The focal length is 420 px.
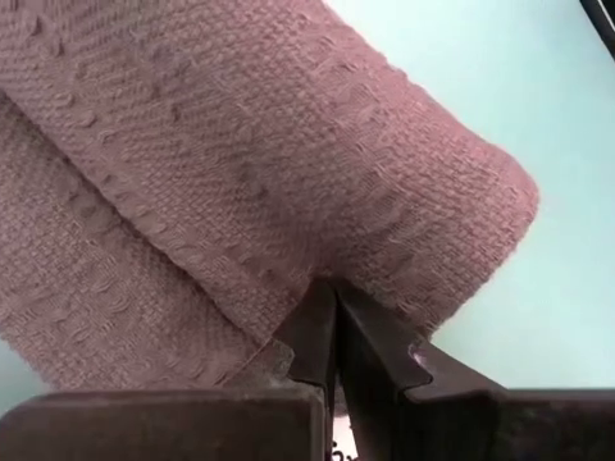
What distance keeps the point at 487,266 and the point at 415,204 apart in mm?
22

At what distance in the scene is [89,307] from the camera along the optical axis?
119 mm

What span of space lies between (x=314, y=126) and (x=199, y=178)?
0.035 metres

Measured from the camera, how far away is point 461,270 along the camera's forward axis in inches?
3.85

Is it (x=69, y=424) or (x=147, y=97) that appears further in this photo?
(x=147, y=97)

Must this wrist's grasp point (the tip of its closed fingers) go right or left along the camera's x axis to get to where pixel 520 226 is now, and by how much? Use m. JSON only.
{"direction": "right", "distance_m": 0.043}

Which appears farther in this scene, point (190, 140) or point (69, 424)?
point (190, 140)

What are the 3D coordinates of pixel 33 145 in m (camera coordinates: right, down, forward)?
(-0.085, -0.026, 0.125)

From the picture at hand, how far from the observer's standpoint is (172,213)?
0.377 feet

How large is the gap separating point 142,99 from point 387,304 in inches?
3.26

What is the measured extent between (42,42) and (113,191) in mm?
43

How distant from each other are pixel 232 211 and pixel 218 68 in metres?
0.037

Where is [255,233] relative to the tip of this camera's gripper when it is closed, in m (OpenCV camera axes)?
(-0.022, -0.019, 0.003)

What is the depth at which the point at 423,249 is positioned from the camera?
99 millimetres

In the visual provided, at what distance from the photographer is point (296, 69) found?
0.331 ft

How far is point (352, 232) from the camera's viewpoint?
0.102 meters

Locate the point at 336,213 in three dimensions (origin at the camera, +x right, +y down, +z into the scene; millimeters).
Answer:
(7, -4, 103)

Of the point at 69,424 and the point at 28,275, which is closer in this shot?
the point at 69,424

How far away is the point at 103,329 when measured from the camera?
0.118 meters

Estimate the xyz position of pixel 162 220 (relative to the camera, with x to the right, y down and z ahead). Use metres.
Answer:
(-0.041, -0.003, 0.115)

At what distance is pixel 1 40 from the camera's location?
11.1 centimetres

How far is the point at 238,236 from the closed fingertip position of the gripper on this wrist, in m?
0.032

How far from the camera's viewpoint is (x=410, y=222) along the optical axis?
0.099m

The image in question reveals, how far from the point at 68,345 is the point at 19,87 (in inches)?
2.96
